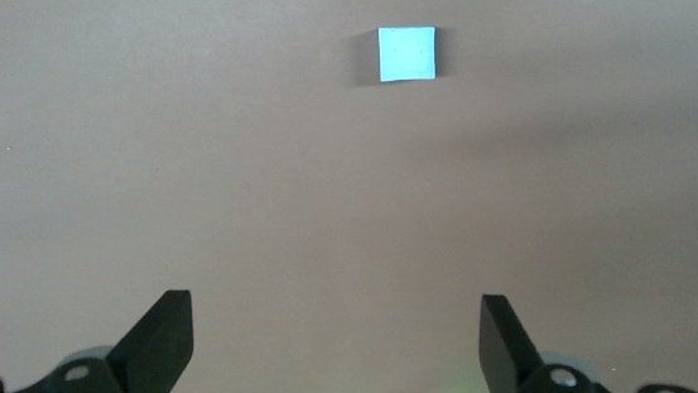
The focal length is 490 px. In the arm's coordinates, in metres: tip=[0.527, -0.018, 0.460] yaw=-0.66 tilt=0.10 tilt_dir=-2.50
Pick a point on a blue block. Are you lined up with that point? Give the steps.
Blue block: at (407, 47)
Where the gripper would land: (368, 121)
Gap right in the picture ~ 0.046 m
Gap up in the picture ~ 0.090 m
Picture right, in the arm's axes = (cos(yaw), sin(yaw)) = (cos(-0.66), sin(-0.66)) = (0.790, -0.613)
Picture up, in the arm's axes = (-sin(yaw), cos(yaw)) = (0.613, 0.790)
Move = gap right * picture right + gap up * picture up = 0.046 * (0.790, -0.613) + 0.090 * (0.613, 0.790) = (0.092, 0.043) m
Goal = tip + move = (0.527, -0.018) + (0.092, 0.043) = (0.619, 0.025) m
Distance to move = sqrt(0.092**2 + 0.043**2) = 0.102 m
Lined up (within 0.02 m)? 0.102 >= 0.02, so no
